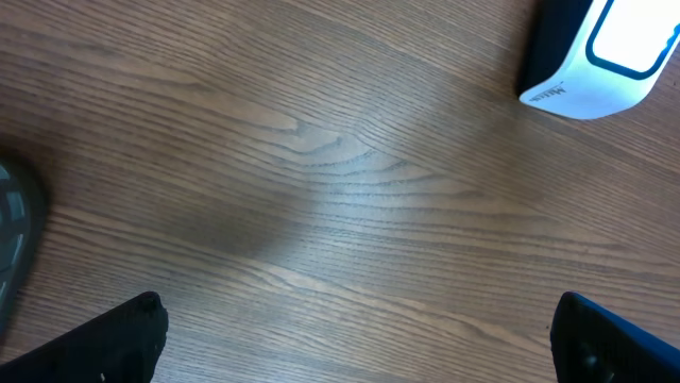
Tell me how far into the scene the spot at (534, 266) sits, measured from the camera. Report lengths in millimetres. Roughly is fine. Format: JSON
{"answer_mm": 346}
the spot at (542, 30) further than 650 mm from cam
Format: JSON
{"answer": false}
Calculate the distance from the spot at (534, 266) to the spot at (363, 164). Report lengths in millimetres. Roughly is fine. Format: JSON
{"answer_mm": 206}
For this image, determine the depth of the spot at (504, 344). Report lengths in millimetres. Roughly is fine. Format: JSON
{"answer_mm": 345}
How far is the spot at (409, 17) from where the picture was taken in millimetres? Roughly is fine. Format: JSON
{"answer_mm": 303}
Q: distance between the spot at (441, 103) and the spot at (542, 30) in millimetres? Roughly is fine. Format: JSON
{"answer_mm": 115}
